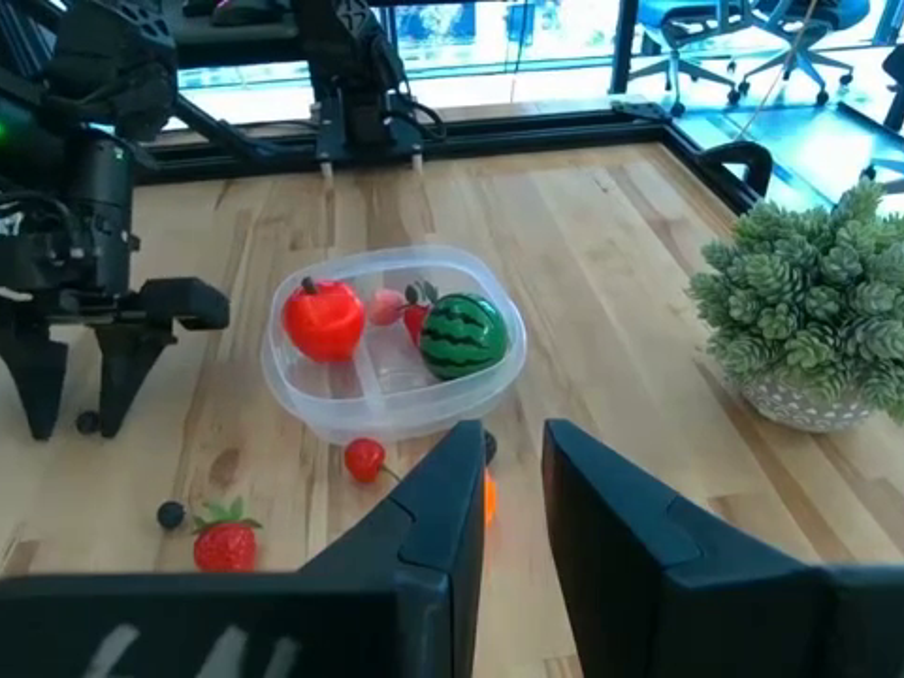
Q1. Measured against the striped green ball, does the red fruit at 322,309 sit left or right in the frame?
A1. left

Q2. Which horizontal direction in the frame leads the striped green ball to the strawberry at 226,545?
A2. left

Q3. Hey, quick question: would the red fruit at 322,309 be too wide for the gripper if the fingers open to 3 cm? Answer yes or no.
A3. yes

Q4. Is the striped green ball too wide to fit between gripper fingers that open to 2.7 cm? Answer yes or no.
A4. yes

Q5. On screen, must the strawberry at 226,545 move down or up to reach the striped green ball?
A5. up

